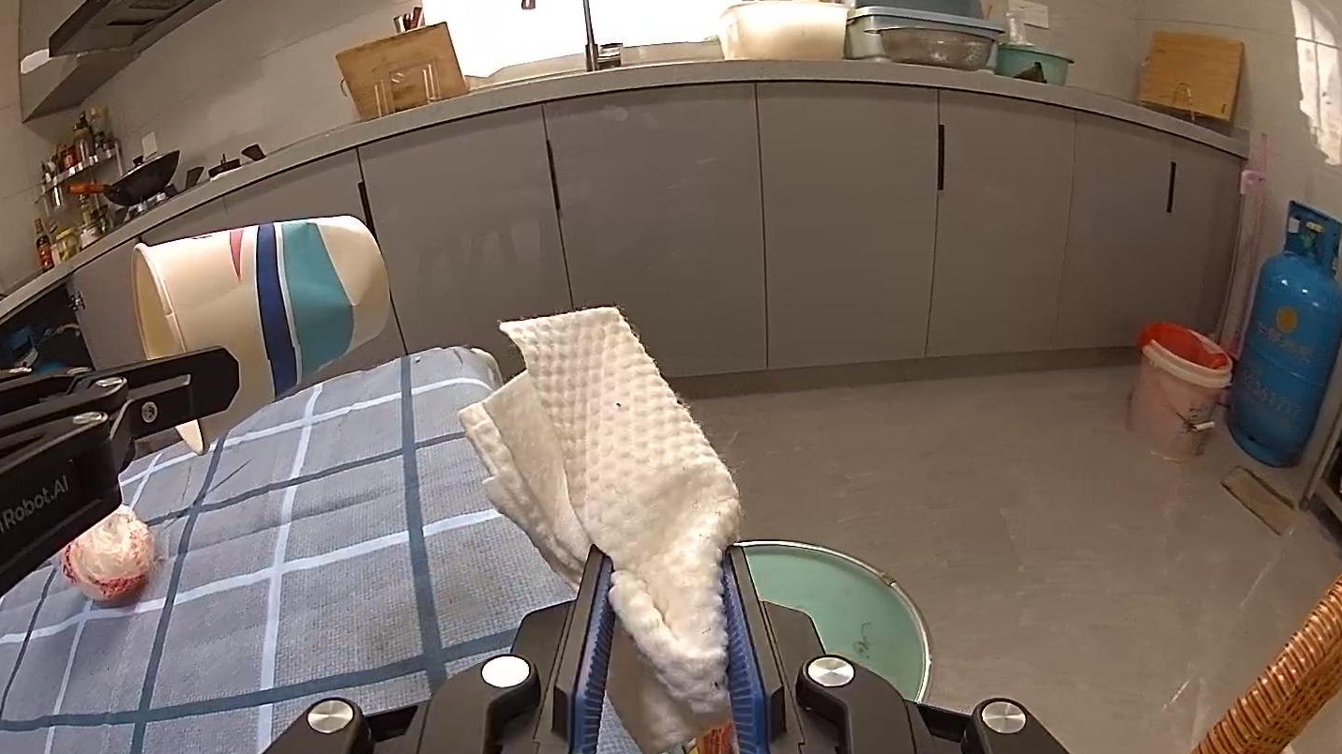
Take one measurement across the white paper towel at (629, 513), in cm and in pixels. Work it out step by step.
Real span ≈ 4.6 cm
Endpoints: (548, 562), (721, 460)
Span in the image = √((721 - 548)² + (562 - 460)²) = 201 px
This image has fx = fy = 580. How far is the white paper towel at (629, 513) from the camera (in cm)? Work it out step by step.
Depth = focal length · real span / span in the image = 580 · 4.6 / 201 = 13.3 cm
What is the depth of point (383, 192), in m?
1.09
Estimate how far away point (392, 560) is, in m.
0.32
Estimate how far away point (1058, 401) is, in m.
1.24
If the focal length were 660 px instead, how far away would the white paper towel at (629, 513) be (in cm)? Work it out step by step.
Depth = focal length · real span / span in the image = 660 · 4.6 / 201 = 15.1 cm
